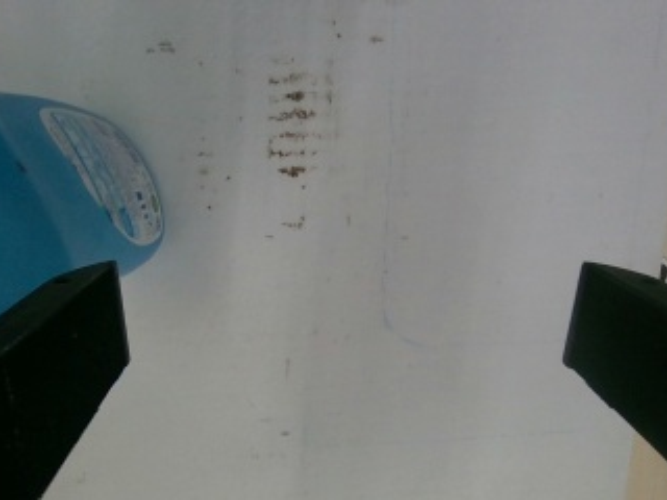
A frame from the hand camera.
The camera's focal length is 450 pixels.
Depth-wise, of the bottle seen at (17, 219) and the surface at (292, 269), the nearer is the bottle seen at (17, 219).
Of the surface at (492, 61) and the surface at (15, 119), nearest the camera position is the surface at (15, 119).
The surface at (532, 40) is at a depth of 29.2 cm.
